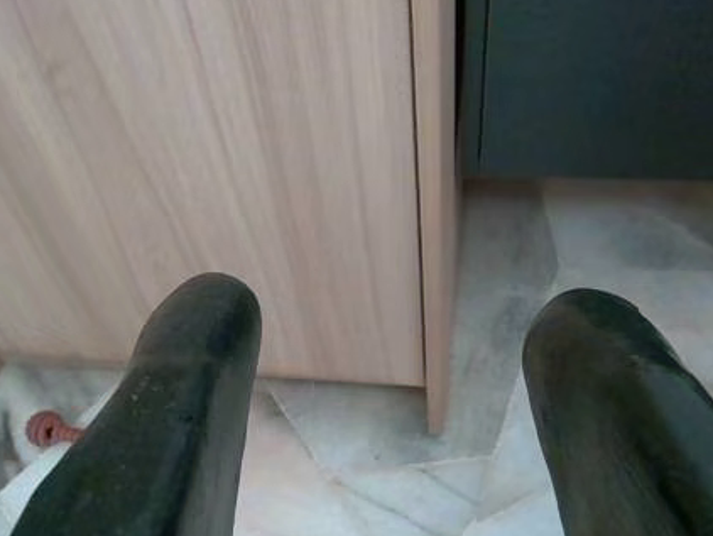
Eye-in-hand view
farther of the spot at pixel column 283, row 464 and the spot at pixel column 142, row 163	The spot at pixel column 283, row 464.
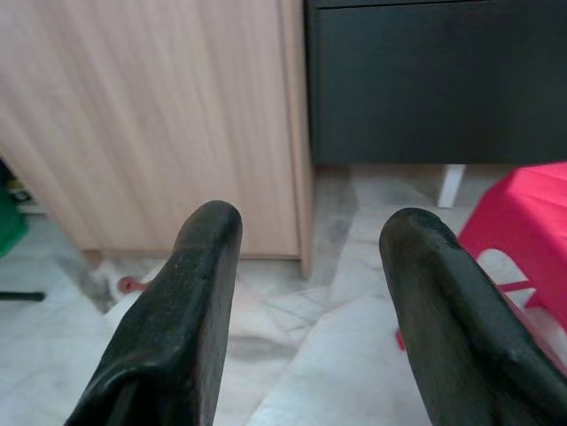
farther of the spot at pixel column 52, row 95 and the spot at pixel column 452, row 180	The spot at pixel column 452, row 180.
